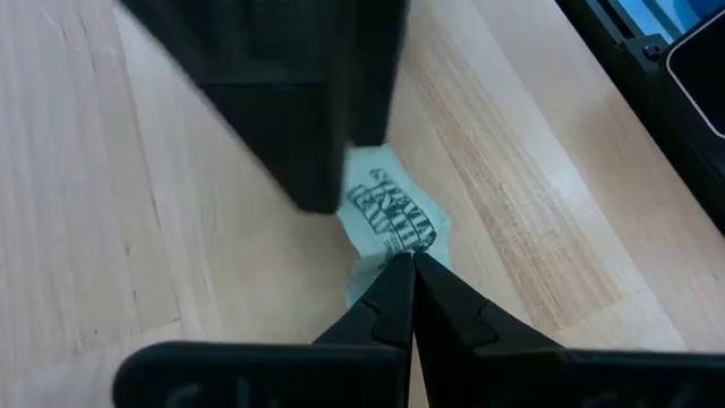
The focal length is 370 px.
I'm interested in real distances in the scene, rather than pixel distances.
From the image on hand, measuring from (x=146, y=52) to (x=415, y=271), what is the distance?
0.111 meters

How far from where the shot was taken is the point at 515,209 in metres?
0.122

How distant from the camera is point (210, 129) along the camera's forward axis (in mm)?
113

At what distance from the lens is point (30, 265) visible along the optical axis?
9.0cm

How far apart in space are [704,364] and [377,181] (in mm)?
86

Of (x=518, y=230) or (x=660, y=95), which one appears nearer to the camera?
(x=518, y=230)

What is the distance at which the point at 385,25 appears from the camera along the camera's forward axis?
0.102 meters

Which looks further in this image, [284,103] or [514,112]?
[514,112]

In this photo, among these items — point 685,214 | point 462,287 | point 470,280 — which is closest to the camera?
point 462,287

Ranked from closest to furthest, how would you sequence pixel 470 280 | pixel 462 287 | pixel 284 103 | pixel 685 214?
pixel 284 103 → pixel 462 287 → pixel 470 280 → pixel 685 214

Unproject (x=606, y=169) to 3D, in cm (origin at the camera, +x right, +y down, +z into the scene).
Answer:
(8.9, -1.4, 13.5)

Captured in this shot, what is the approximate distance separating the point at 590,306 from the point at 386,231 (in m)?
0.070

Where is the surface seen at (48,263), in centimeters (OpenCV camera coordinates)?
(-8.0, 1.4, 9.1)

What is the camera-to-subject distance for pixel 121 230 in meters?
0.097

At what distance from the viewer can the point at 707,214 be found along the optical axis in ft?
0.449

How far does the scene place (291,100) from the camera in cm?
6.0

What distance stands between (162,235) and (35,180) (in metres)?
0.036

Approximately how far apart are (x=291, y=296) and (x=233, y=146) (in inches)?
1.94

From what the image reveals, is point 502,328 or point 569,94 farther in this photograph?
point 569,94

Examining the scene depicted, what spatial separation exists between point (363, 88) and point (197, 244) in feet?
0.216

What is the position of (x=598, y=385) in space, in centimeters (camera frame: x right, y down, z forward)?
(2.2, 1.7, 3.4)

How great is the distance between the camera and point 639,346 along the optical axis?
113mm

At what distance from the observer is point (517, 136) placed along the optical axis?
133 millimetres
